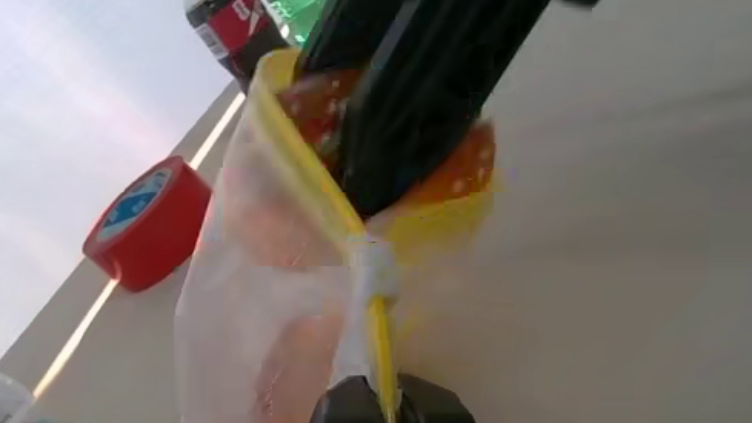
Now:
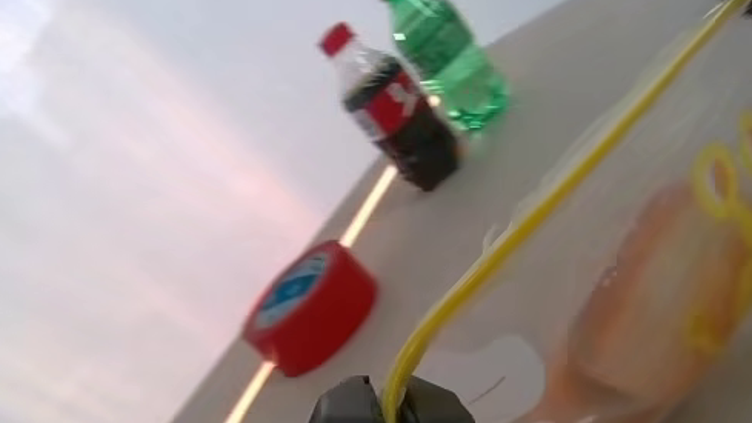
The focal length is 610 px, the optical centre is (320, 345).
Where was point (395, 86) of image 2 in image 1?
[240, 3]
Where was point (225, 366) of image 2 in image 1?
[68, 287]
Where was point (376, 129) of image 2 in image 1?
[220, 46]
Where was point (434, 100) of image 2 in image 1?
[281, 23]
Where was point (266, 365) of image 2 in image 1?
[111, 282]
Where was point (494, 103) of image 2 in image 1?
hidden
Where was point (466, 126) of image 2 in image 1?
hidden
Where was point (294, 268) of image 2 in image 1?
[138, 184]
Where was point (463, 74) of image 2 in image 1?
[309, 0]
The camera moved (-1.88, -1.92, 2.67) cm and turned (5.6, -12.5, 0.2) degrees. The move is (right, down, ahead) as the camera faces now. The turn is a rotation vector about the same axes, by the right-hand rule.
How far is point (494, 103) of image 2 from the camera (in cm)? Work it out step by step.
Match in image 1: hidden, so can't triangulate
Estimated depth ≈ 57.4 cm
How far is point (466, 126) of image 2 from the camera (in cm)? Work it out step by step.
Match in image 1: hidden, so can't triangulate
Estimated depth ≈ 59.5 cm
